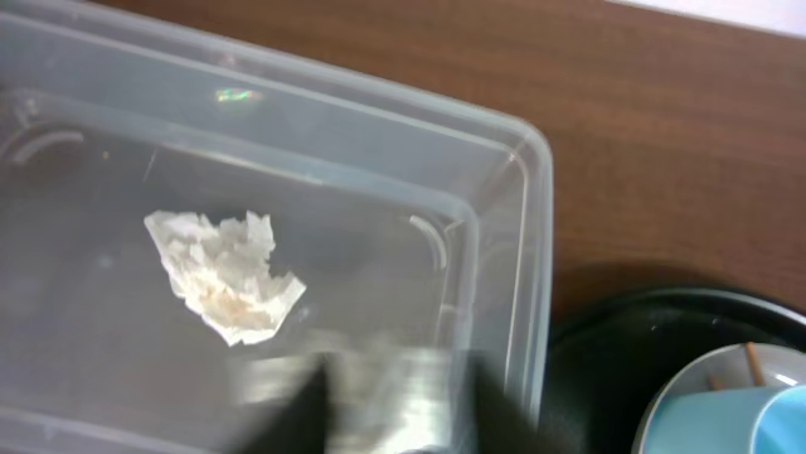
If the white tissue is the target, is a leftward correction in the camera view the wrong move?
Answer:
No
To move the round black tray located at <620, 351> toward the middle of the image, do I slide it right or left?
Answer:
Left
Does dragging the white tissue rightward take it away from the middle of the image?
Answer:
No
